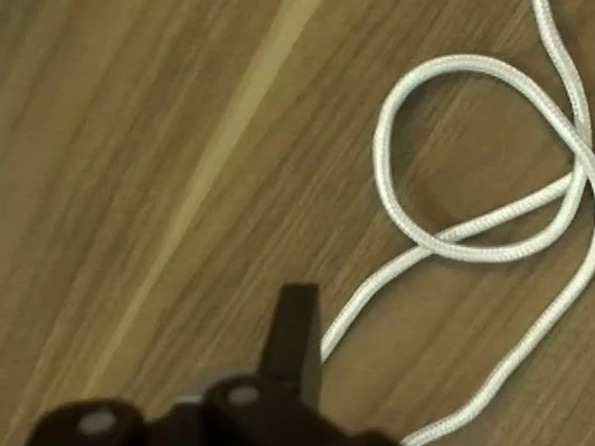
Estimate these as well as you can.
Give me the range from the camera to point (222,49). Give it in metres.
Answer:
0.318 m
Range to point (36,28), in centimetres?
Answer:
32.0 cm
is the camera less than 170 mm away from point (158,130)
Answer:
no
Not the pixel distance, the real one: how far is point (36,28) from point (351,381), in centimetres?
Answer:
19.4 cm
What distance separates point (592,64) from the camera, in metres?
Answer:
0.310 m
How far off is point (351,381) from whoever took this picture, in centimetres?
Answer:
36.5 cm
